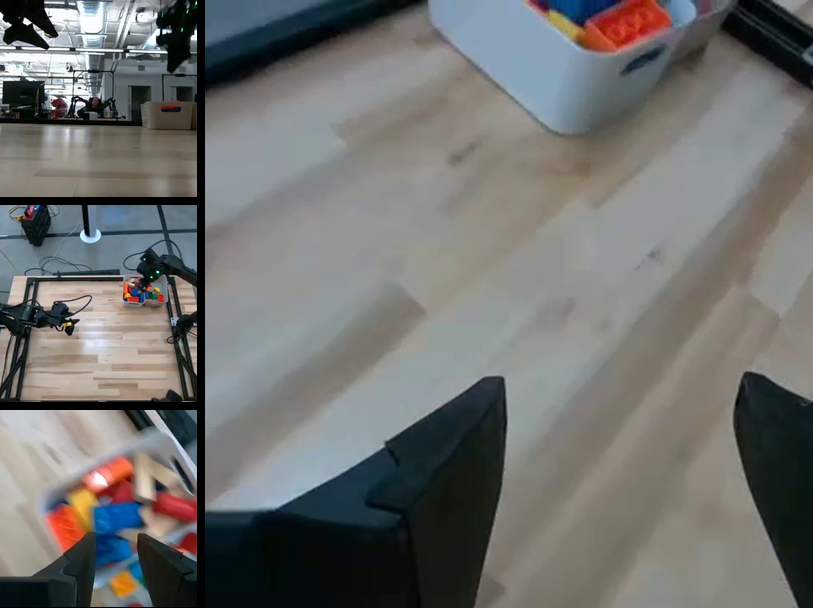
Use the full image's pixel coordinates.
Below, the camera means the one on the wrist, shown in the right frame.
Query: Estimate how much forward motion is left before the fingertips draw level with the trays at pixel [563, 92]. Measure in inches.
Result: About 13.1 in.
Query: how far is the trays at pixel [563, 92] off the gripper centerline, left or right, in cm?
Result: 1.4 cm to the left.
